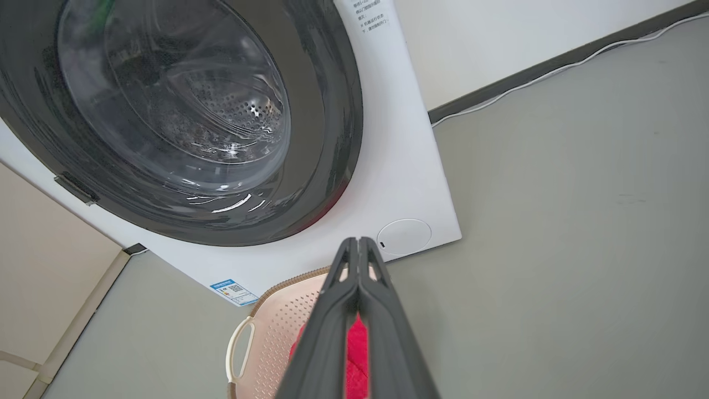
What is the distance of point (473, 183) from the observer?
0.733m

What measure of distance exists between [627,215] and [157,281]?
5.029 feet

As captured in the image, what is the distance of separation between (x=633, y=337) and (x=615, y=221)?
0.227 metres

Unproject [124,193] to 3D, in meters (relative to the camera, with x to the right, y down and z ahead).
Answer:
(-0.402, -0.050, 0.464)

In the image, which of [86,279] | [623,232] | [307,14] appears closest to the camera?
[307,14]

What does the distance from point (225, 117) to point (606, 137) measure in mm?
844

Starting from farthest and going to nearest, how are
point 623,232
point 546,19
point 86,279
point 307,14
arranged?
point 86,279 → point 546,19 → point 623,232 → point 307,14

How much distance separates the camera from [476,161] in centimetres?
78.3

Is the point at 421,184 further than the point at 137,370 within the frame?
No

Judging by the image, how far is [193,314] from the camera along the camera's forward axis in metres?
0.892

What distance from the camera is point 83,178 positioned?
43.1 cm

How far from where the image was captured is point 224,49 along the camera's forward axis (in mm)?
368

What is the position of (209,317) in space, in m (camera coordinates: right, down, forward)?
(-0.457, 0.300, 0.845)

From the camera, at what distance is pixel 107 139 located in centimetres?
42.8

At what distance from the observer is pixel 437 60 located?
0.912 metres

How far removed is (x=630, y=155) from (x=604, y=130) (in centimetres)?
10.9

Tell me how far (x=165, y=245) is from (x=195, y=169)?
216 mm

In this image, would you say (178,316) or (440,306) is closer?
(440,306)

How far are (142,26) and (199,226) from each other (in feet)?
1.031

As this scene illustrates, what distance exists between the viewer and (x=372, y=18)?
13.05 inches

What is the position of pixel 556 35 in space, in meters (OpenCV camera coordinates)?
(0.666, -0.618, 0.865)

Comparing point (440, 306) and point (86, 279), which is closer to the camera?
point (440, 306)

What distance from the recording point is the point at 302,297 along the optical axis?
57.4 centimetres
